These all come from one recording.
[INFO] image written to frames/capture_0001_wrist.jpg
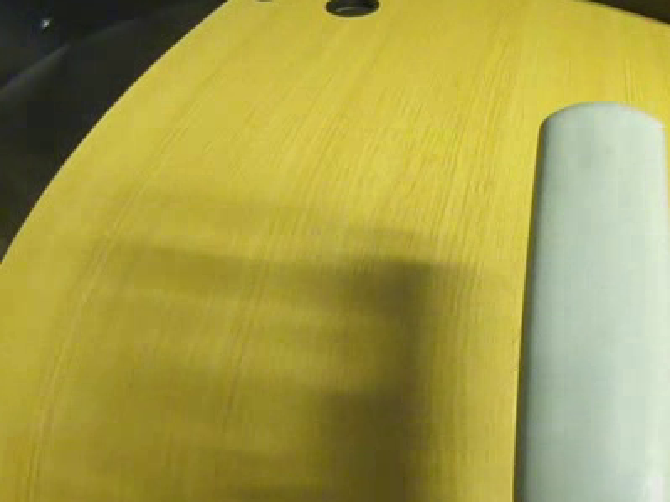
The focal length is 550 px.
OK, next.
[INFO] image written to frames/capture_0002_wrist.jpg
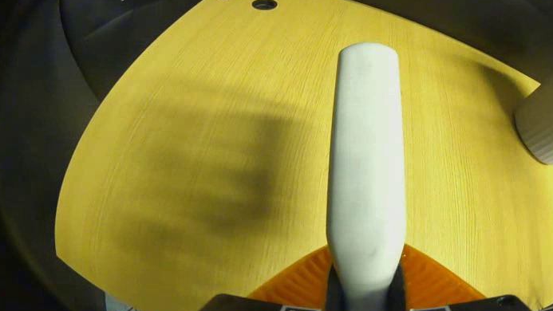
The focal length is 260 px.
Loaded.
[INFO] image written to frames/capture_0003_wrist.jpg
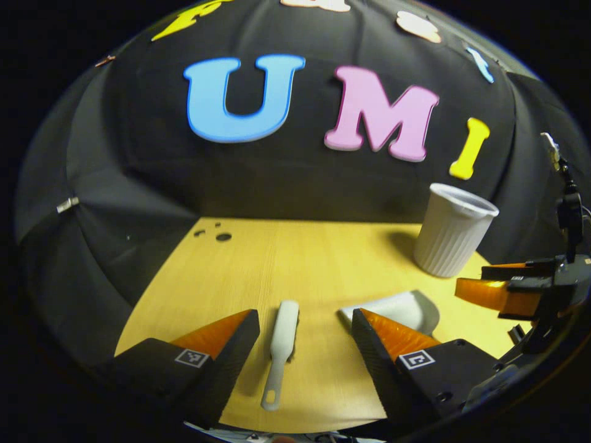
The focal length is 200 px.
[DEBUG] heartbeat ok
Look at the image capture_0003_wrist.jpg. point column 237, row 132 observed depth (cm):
46
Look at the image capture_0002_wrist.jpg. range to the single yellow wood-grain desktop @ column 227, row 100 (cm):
35
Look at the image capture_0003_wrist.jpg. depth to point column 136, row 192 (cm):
54
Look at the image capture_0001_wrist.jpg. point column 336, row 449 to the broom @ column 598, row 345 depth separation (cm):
15
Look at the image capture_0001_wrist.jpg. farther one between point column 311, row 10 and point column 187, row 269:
point column 311, row 10
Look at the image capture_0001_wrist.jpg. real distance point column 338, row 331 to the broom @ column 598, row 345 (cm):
20
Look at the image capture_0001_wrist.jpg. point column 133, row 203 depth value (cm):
36
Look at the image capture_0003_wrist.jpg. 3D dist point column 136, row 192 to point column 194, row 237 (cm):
31
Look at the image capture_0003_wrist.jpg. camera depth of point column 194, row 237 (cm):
63
